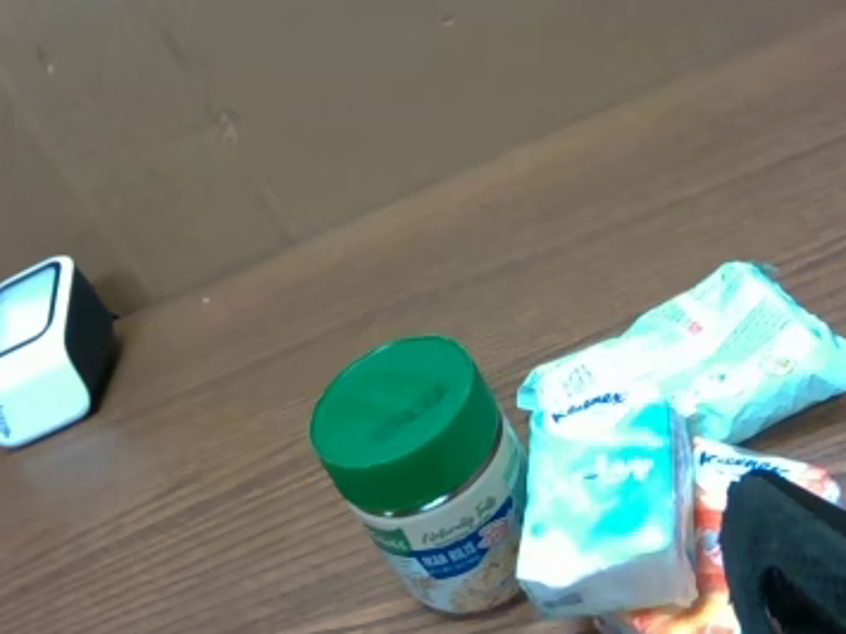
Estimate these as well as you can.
How far apart, point to point, are the jar at (413, 437) and the smaller tissue pack at (608, 537)?
a: 2.6 cm
b: 4.1 cm
c: 10.6 cm
d: 6.6 cm
d
How far into the scene is the jar, counting from the camera?
a: 46.0 cm
b: 25.5 cm
b
From end to end, how long is the jar?
a: 10.0 cm
b: 7.0 cm
c: 4.9 cm
a
For a two-finger grasp, how wide is the jar?
a: 10.7 cm
b: 6.2 cm
b
How far does the smaller tissue pack at (608, 537) lie from the point of view of this shot?
a: 14.4 cm
b: 36.4 cm
c: 9.0 cm
d: 22.9 cm
d
